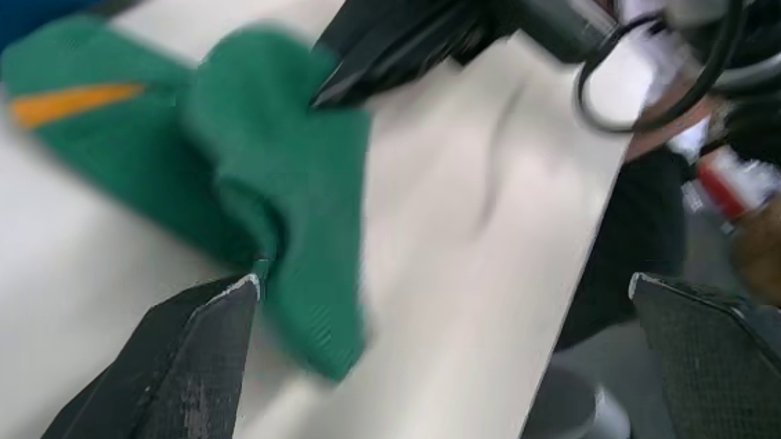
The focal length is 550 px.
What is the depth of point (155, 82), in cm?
18.7
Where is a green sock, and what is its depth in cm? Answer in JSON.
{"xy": [290, 162], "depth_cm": 14.7}
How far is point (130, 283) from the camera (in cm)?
15.8
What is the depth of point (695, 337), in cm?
8.1
